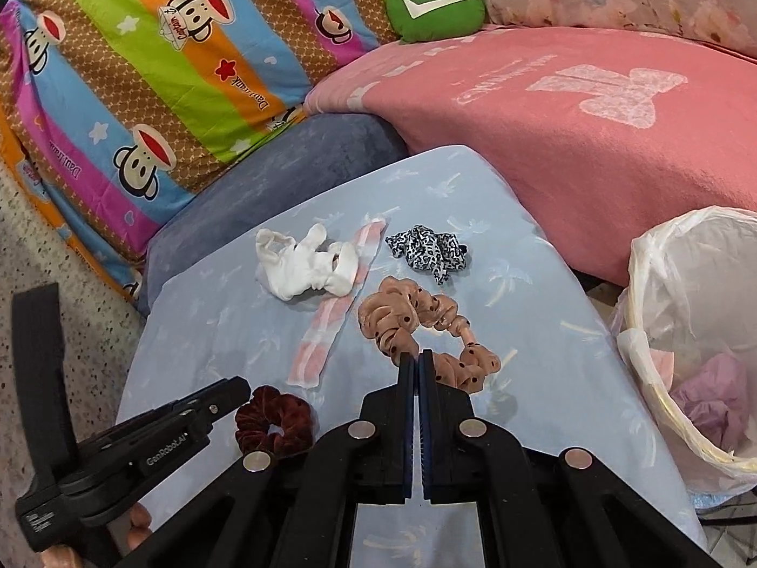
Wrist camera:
> Which would a tape measure from the camera show a bigger reading for, the pink striped strip or the brown dotted scrunchie located at 398,315?
the pink striped strip
> Suppose a cable pulls the brown dotted scrunchie located at 398,315 and the leopard-print scrunchie located at 431,247 toward the lens at the same speed. Does the leopard-print scrunchie located at 431,247 arrive first?
no
> Placing cropped thumbnails of the leopard-print scrunchie located at 431,247 and the red scrunchie located at 274,420 side by side in their original left-to-right order, which would be at the right end, the leopard-print scrunchie located at 431,247 or the red scrunchie located at 274,420?
the leopard-print scrunchie
